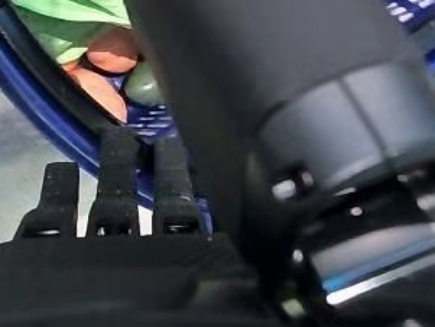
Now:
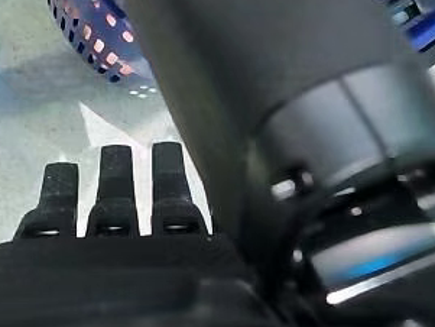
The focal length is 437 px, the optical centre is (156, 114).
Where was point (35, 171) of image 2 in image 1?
[8, 220]
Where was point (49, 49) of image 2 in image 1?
hidden
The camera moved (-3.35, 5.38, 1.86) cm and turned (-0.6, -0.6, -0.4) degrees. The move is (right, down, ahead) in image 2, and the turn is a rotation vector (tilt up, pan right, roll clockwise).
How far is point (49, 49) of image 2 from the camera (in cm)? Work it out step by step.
Match in image 1: hidden, so can't triangulate
Estimated depth ≈ 50.6 cm
